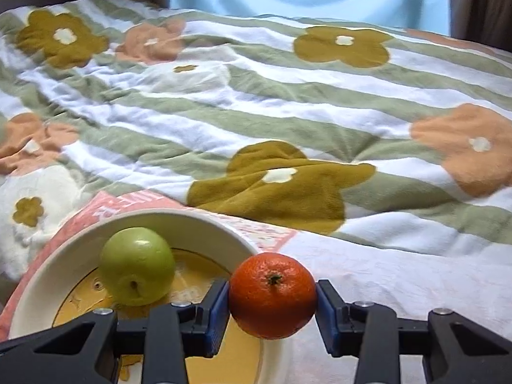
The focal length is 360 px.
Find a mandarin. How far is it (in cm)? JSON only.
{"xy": [273, 296], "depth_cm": 12.5}
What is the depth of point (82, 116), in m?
0.80
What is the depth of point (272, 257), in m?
0.14
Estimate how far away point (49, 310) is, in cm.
23.2
